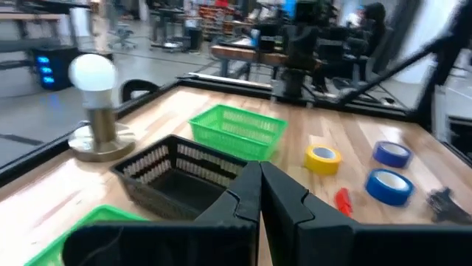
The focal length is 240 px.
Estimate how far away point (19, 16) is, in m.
3.10
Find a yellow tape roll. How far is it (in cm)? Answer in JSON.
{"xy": [321, 156], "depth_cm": 43.8}
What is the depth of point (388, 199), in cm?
35.2
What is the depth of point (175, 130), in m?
0.51
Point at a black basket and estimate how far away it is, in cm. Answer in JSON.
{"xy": [175, 176], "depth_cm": 36.7}
